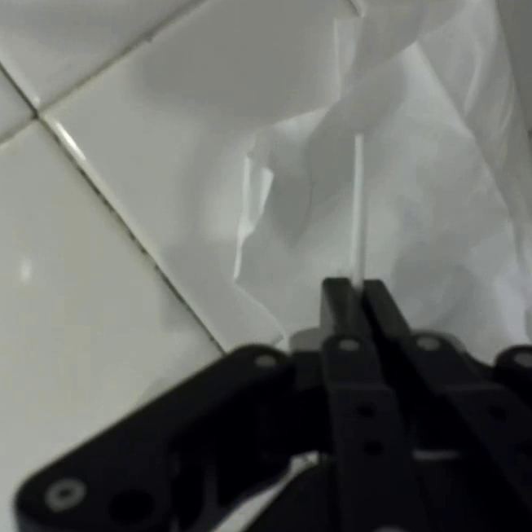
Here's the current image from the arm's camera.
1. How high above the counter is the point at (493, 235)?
1.7 centimeters
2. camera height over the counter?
20.2 centimeters
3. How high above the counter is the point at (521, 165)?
1.6 centimeters
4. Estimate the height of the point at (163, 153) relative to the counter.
0.0 centimeters
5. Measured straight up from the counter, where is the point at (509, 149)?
1.7 centimeters
